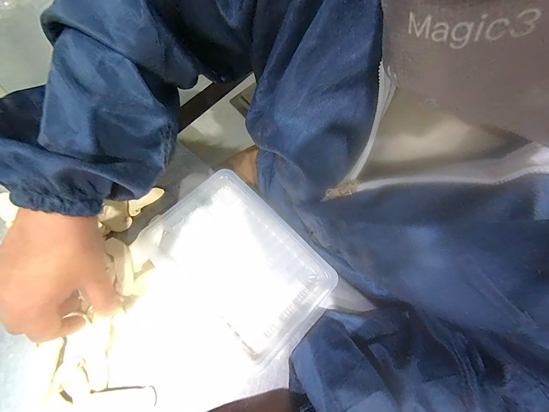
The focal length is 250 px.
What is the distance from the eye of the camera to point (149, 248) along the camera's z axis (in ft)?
1.019

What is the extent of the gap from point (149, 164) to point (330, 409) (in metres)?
0.268

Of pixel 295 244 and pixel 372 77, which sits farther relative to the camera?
pixel 295 244

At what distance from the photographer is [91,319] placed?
275mm

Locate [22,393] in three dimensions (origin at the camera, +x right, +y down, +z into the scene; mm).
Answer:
(-258, 193, 254)

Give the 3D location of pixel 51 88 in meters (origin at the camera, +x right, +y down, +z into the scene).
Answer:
(-0.184, -0.097, 0.206)

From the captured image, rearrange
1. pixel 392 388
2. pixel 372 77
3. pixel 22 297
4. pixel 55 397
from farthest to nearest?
pixel 55 397 > pixel 392 388 > pixel 22 297 > pixel 372 77

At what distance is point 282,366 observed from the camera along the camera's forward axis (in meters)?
0.276

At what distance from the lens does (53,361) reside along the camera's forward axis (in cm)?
26.3

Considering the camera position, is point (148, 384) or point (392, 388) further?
point (148, 384)

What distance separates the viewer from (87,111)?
20.2cm

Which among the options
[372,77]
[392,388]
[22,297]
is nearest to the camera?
[372,77]

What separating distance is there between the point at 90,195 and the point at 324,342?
24.9 centimetres

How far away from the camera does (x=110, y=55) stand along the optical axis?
0.688ft

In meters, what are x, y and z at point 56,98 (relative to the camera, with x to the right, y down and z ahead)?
(-0.179, -0.089, 0.204)

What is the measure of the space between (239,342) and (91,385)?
6.20 inches

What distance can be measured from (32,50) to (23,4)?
0.282ft

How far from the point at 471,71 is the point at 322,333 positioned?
244 millimetres

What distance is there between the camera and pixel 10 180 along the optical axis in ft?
0.583

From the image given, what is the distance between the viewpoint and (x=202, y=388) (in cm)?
27.0

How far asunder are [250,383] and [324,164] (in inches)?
9.81

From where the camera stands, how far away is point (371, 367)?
0.741 feet

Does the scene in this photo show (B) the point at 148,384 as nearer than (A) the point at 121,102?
No
